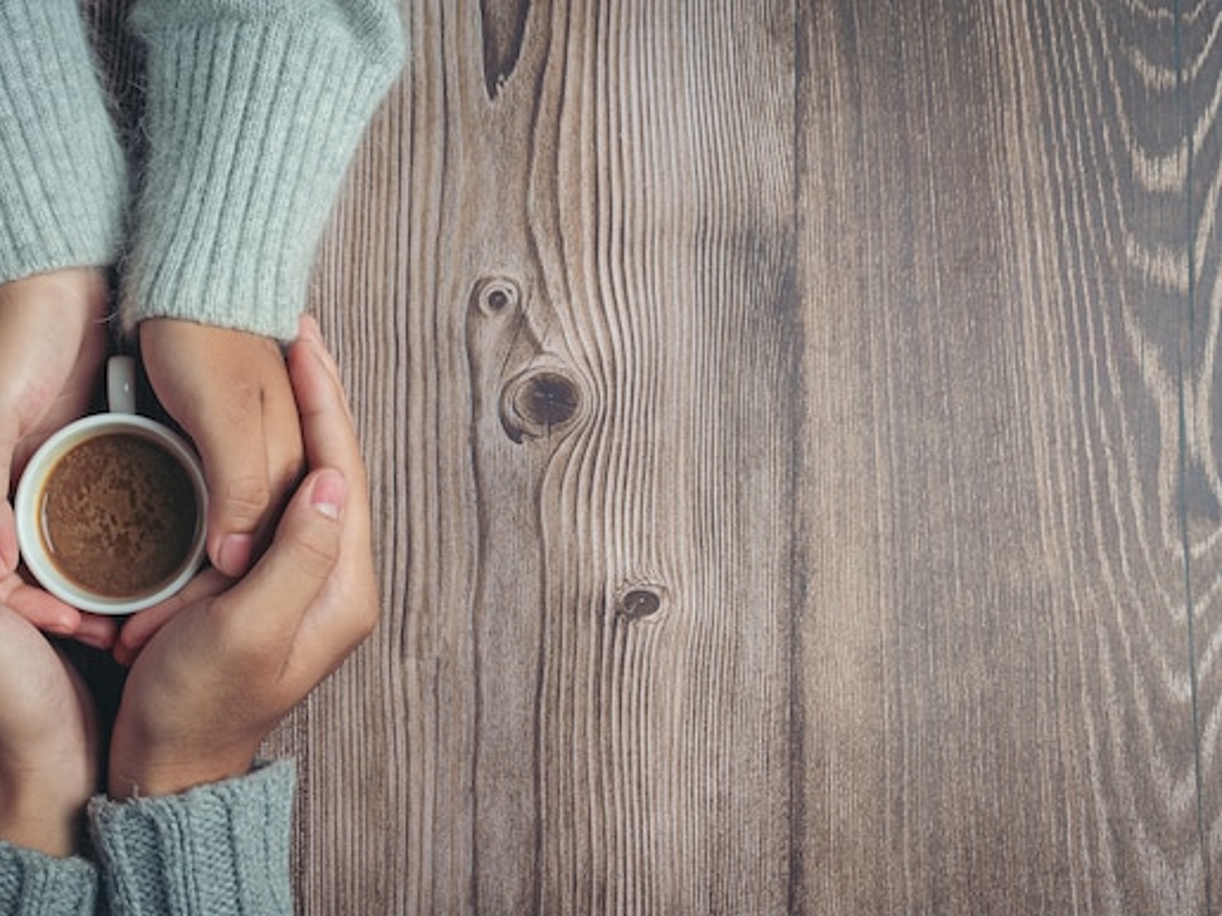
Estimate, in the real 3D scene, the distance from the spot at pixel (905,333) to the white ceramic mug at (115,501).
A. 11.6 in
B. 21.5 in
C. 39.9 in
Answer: A
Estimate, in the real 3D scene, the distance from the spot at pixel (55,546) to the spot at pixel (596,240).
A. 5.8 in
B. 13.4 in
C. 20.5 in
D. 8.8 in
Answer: D
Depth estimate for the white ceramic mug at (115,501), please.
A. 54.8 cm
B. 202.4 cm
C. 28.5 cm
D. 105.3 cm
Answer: A
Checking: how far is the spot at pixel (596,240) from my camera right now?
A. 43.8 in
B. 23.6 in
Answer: B
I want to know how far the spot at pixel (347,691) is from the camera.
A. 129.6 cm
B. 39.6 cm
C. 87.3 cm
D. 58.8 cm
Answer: D
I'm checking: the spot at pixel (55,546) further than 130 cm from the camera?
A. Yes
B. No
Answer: B
